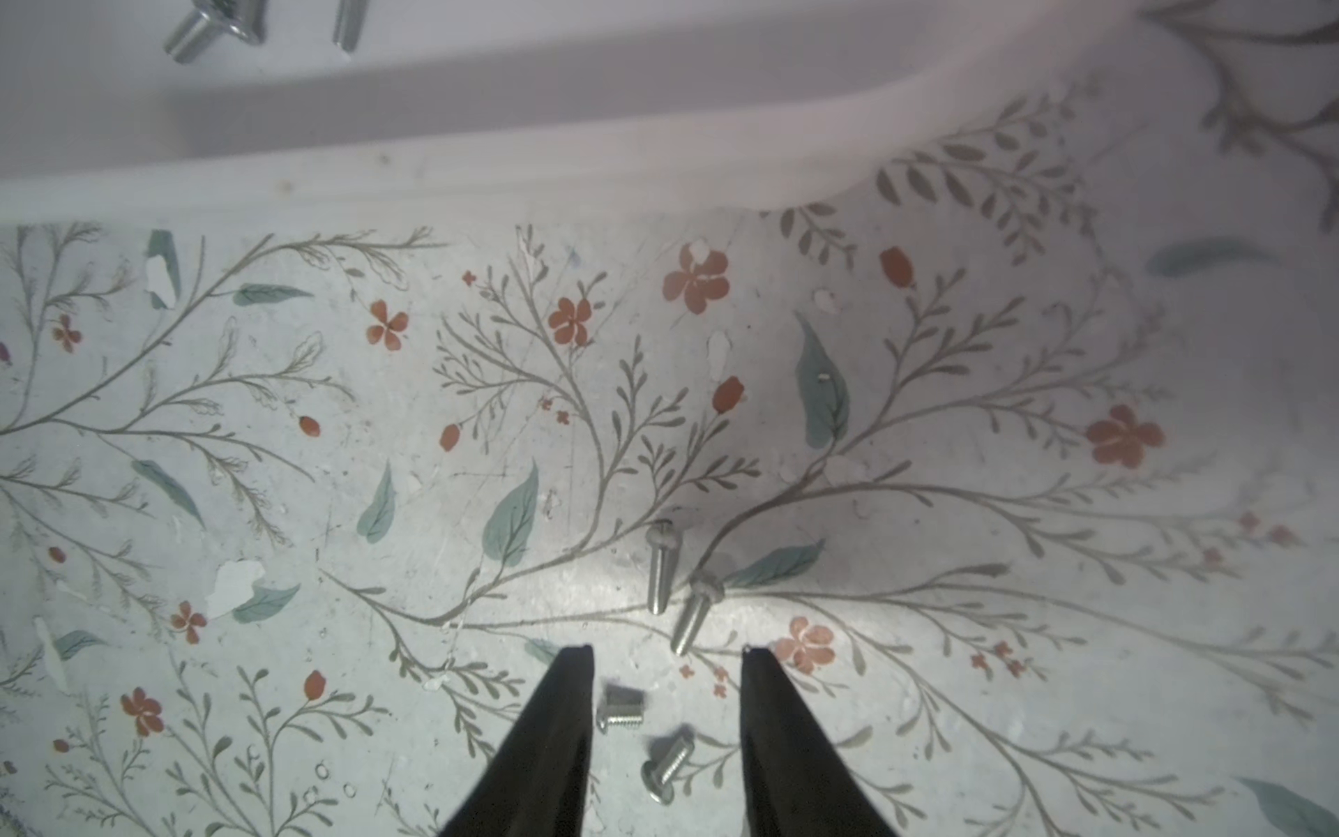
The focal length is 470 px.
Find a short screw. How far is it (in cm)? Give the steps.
Position in the image: (662, 536)
Opposite edges: (663, 520), (665, 609)
Size in the image = √((665 - 663)² + (609 - 520)²) = 89 px
Actual size ≈ 2.6 cm
Distance = focal length · actual size / size in the image = 470 · 2.6 / 89 = 13.7 cm
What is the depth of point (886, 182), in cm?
11.1
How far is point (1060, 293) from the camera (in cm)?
10.7
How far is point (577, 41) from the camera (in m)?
0.12
